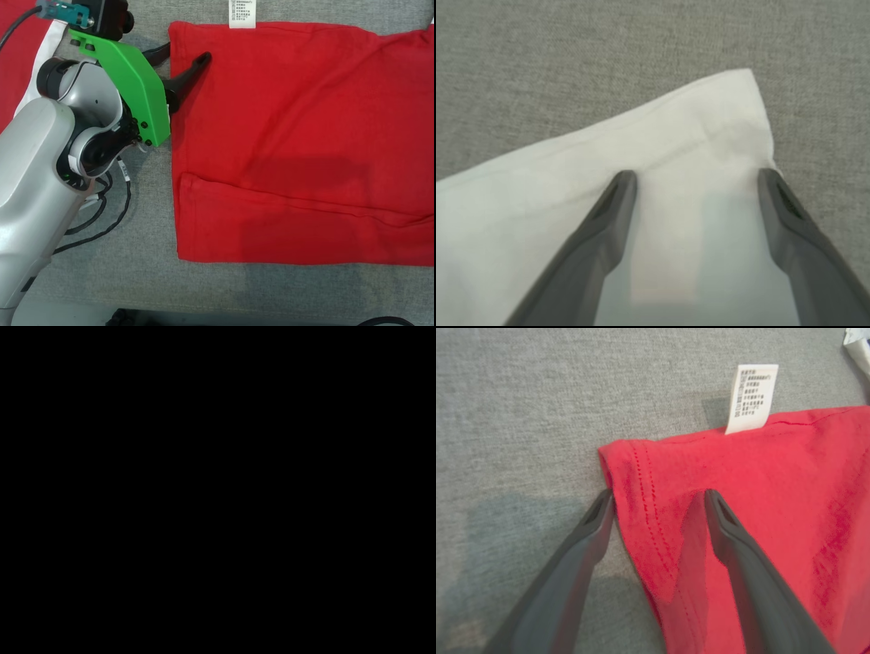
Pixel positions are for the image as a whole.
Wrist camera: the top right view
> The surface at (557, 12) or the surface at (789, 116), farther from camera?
surface at (557, 12)
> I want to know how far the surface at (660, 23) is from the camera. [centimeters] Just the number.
12.2
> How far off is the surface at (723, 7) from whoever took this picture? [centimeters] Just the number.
12.2
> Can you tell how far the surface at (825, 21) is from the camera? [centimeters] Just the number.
11.6
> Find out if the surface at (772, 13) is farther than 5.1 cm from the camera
yes
